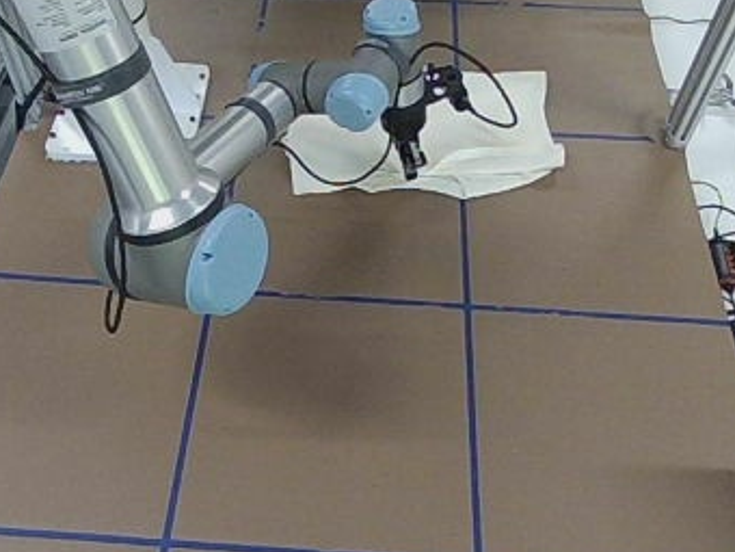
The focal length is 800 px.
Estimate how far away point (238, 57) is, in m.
1.588
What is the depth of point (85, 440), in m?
1.099
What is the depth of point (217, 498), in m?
1.057
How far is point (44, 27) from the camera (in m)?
0.661
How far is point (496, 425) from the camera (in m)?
1.118
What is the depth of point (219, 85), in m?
1.531
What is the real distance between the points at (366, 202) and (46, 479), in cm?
67.3
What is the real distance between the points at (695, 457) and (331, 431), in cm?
49.7
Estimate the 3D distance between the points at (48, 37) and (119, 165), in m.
0.127
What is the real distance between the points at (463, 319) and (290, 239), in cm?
30.9
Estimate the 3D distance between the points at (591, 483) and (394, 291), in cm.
40.6
